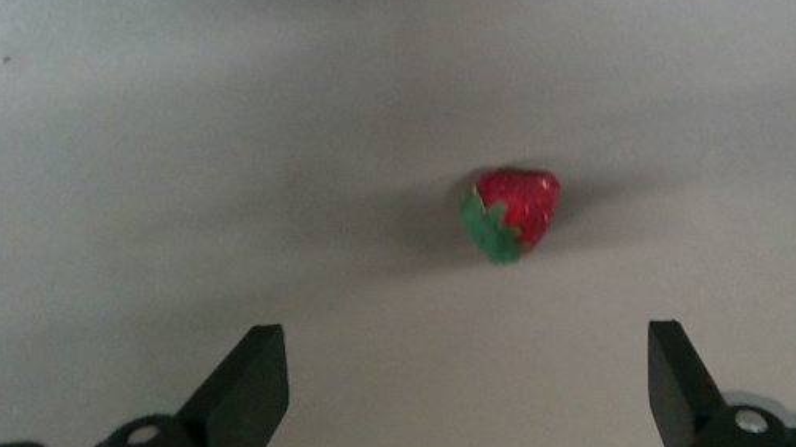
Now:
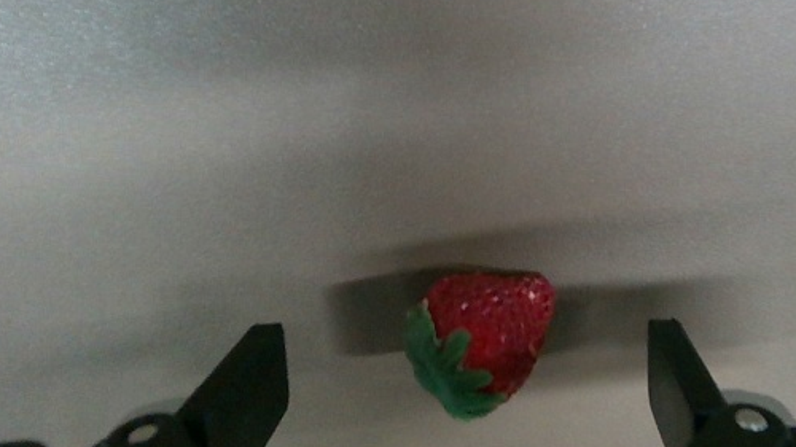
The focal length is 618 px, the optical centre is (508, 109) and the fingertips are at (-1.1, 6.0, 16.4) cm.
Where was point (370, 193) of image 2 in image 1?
[411, 104]
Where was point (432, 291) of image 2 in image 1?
[478, 181]
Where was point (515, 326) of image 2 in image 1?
[534, 202]
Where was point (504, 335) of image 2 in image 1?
[527, 207]
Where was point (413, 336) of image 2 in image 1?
[464, 208]
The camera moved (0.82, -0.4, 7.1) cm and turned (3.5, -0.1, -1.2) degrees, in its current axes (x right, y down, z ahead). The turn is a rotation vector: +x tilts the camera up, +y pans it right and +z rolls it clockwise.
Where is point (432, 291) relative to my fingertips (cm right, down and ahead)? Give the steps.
In image 1: (478, 181)
Lens distortion: small
Without the rotation = (478, 181) rotated by (-3.5, 0.1, 1.2) degrees = (477, 219)
Parallax in y = 219 − 291 = -72 px
Pixels from centre = 219 − 109 = 110 px
Depth = (focal length × move down − pixels from centre × move ahead) ÷ parallax = (618 × (-0.4) − 110 × 7.1) ÷ (-72) = (-247.2 − 781) ÷ (-72) = -1028.2 ÷ (-72) = 14.3 cm
Right of the camera = (x − centre x) × depth ÷ focal length = (432 − 508) × 14.3 ÷ 618 = -1.8 cm
Down from the camera = (y − centre y) × depth ÷ focal length = (291 − 109) × 14.3 ÷ 618 = 4.2 cm
Offset = (right, down, depth) − fingertips = (-1.8, 4.2, 14.3) − (-1.1, 6.0, 16.4) = (-0.7, -1.8, -2.1) cm
Between the fingers? no
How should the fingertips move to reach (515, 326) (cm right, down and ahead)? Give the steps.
In image 1: (534, 202)
Lens distortion: small
Without the rotation = (534, 202) rotated by (-3.5, 0.1, 1.2) degrees = (533, 242)
Parallax in y = 242 − 326 = -84 px
Pixels from centre = 242 − 109 = 133 px
Depth = (focal length × move down − pixels from centre × move ahead) ÷ parallax = (618 × (-0.4) − 133 × 7.1) ÷ (-84) = (-247.2 − 944.3) ÷ (-84) = -1191.5 ÷ (-84) = 14.2 cm
Right of the camera = (x − centre x) × depth ÷ focal length = (515 − 508) × 14.2 ÷ 618 = 0.2 cm
Down from the camera = (y − centre y) × depth ÷ focal length = (326 − 109) × 14.2 ÷ 618 = 5.0 cm
Offset = (right, down, depth) − fingertips = (0.2, 5.0, 14.2) − (-1.1, 6.0, 16.4) = (1.3, -1.0, -2.2) cm
Between the fingers? maybe
